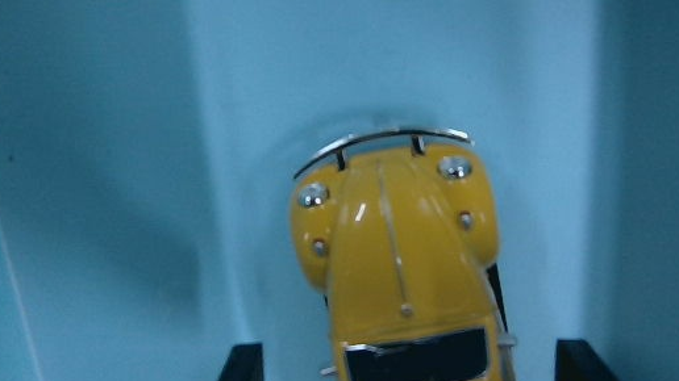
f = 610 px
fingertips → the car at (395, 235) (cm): 5.4
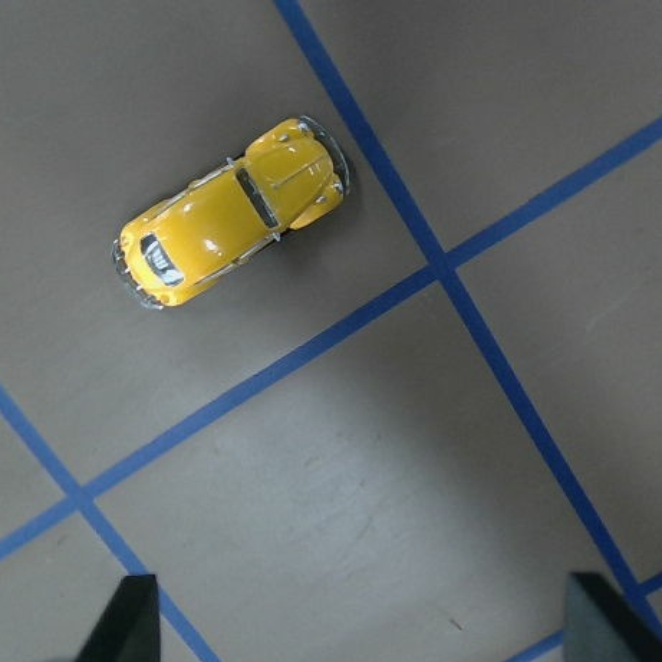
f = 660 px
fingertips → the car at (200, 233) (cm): 19.5
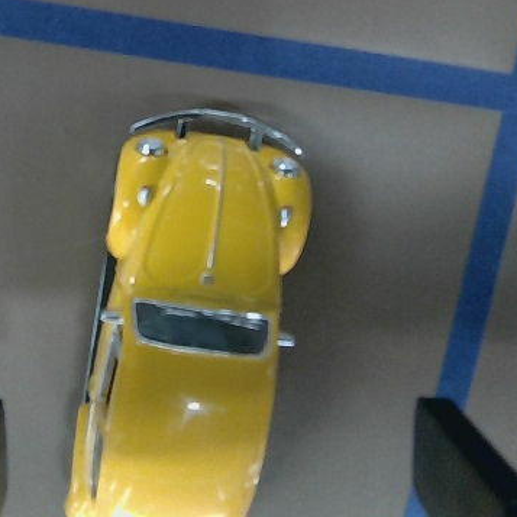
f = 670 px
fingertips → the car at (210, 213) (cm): 4.8
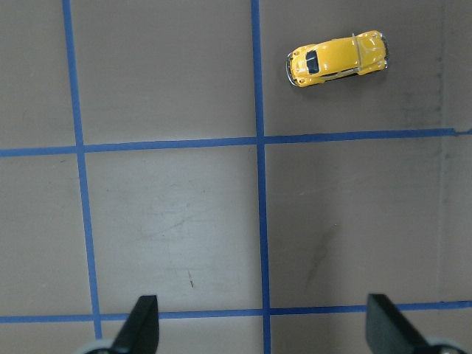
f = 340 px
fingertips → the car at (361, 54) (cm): 34.3
